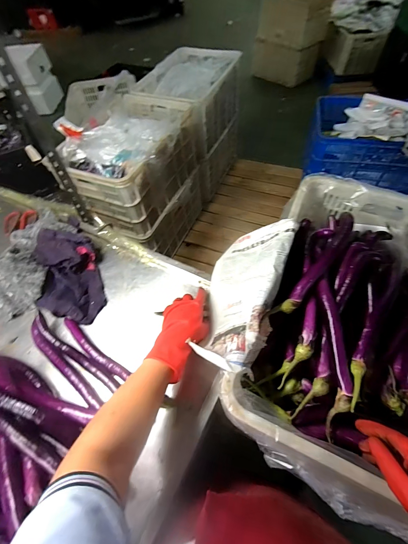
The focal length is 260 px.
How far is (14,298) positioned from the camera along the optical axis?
63.1 cm

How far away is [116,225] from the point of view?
3.965 ft

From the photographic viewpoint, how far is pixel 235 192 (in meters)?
1.79

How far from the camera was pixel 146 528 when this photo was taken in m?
0.41

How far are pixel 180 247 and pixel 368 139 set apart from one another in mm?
1094

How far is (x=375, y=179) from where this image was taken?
143.7cm

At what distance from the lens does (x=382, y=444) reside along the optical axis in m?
0.34

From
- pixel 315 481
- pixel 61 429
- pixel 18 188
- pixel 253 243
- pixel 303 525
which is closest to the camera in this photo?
pixel 303 525

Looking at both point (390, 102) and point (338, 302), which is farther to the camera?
point (390, 102)

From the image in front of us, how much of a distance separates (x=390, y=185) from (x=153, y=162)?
1.31 m

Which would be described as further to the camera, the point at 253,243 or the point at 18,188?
the point at 18,188

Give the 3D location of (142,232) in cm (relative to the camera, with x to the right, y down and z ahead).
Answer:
(-27.7, -17.5, 117.9)

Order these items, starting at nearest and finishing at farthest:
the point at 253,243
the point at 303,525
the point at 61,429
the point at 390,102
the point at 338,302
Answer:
the point at 303,525
the point at 61,429
the point at 338,302
the point at 253,243
the point at 390,102

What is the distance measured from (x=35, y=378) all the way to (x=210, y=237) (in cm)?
121.9

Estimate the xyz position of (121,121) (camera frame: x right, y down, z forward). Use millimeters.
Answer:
(-356, -649, 1139)

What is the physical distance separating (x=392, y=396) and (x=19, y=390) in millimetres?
704

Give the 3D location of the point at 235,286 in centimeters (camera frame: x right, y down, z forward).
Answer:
(6.5, 3.1, 54.7)

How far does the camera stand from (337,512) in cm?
37.9

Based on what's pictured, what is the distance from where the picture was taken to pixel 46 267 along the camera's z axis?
62.5 centimetres

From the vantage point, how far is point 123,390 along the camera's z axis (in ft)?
1.22

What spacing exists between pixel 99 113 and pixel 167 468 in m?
1.40

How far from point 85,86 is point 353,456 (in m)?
2.13

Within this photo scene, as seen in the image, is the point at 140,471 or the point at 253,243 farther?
the point at 253,243
